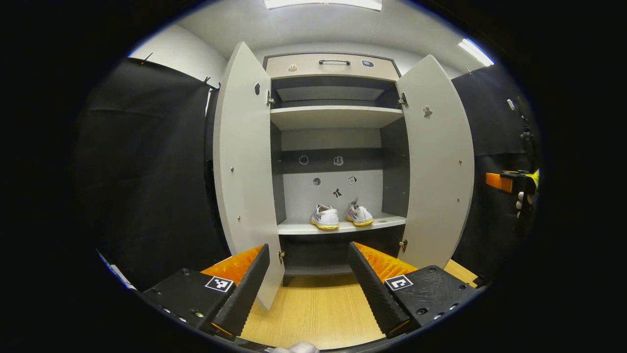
<question>Taking depth into account, what's the distance between the shoe cabinet at x=338, y=117 and pixel x=411, y=114?</question>
<answer>10.4 inches.</answer>
<question>Taking depth into account, what's the distance between pixel x=405, y=253 and pixel x=315, y=134?</question>
<answer>27.5 inches.</answer>
<question>Taking depth into account, what's the distance between pixel x=274, y=240 and pixel x=318, y=107?</question>
<answer>19.3 inches.</answer>
<question>Taking depth into account, what's the distance between pixel x=311, y=100 and pixel x=417, y=230?</question>
<answer>30.2 inches.</answer>
<question>How far does pixel x=311, y=100 lie from the point of view of this shot?</question>
<answer>26.6 inches.</answer>
<question>How far off is pixel x=318, y=107 from whoever took this picture?</question>
<answer>17.1 inches.</answer>
<question>What's the depth to pixel x=274, y=240?</question>
<answer>17.6 inches.</answer>
